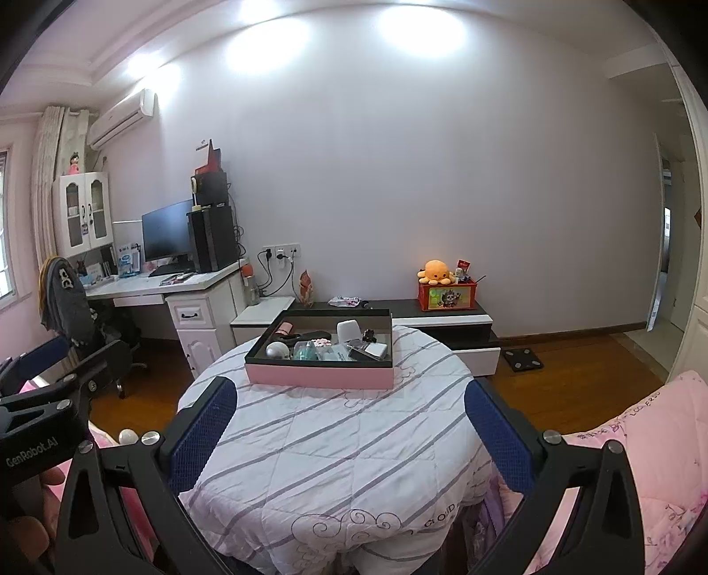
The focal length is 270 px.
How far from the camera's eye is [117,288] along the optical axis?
55.64 inches

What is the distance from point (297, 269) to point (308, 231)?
0.257 metres

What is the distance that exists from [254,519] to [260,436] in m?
0.143

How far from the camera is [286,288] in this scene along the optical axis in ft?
5.863

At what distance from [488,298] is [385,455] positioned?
1.660 metres

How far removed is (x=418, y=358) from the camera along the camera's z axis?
55.5 centimetres

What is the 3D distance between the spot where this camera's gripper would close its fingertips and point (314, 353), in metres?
0.421

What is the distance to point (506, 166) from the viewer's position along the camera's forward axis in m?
1.377

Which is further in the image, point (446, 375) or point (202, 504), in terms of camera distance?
point (446, 375)

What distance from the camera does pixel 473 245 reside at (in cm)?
158.8

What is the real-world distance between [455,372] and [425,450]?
8.05 inches

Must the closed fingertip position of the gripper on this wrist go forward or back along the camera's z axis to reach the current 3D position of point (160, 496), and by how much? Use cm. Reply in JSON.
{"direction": "back", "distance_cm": 8.7}

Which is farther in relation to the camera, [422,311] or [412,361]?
[422,311]

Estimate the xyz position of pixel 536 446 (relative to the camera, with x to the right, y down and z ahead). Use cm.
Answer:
(6.0, 4.6, 6.3)

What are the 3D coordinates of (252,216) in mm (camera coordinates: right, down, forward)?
(-626, -565, 1632)

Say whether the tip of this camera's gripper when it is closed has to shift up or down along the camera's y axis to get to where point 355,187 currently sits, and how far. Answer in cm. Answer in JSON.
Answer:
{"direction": "up", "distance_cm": 72.7}

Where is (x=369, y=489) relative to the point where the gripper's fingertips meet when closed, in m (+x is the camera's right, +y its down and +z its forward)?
(0.024, 0.193, 0.149)

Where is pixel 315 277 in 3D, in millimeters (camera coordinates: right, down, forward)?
(-218, -165, 1750)

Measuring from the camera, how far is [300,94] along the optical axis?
1.335 m

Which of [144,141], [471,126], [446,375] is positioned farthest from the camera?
[144,141]

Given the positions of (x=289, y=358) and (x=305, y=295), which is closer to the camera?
(x=289, y=358)

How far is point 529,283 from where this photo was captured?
163.1 centimetres

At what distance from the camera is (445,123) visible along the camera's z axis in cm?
133.4

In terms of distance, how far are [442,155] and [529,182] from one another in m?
0.644

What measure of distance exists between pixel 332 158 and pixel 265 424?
1.519 metres

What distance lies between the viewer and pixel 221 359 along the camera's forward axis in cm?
59.0

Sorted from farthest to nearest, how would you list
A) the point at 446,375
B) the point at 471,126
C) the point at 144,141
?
1. the point at 144,141
2. the point at 471,126
3. the point at 446,375
